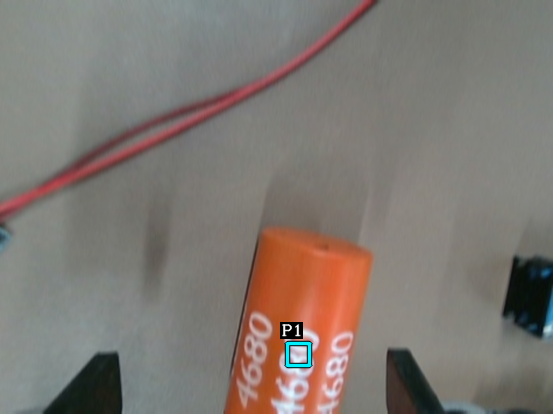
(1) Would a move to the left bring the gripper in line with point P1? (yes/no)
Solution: no
